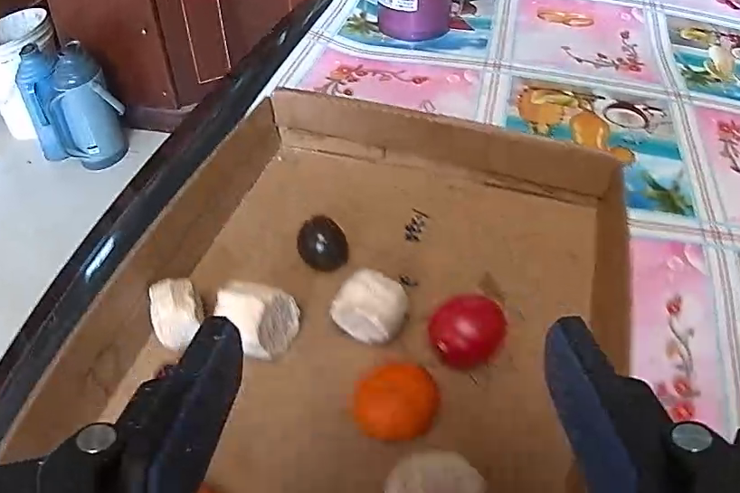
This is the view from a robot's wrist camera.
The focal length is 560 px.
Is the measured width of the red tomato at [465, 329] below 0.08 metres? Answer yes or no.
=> Yes.
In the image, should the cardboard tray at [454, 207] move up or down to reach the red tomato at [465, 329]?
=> Down.
